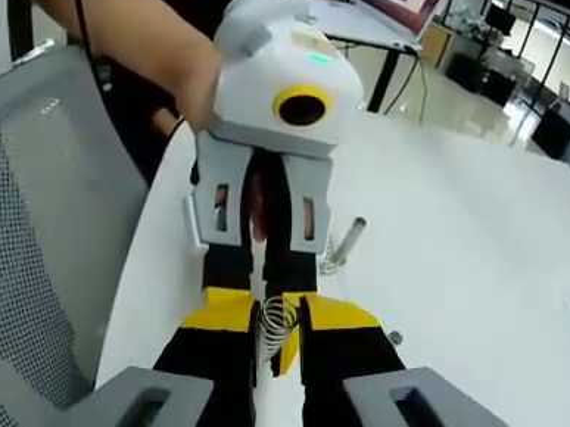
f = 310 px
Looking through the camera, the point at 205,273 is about 5.7 in away.
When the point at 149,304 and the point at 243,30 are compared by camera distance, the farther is the point at 149,304.
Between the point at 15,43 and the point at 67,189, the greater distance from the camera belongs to the point at 15,43.
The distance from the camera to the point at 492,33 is 126.6 in.
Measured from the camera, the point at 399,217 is 15.0 in away.
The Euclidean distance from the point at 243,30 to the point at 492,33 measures 195.8 in.
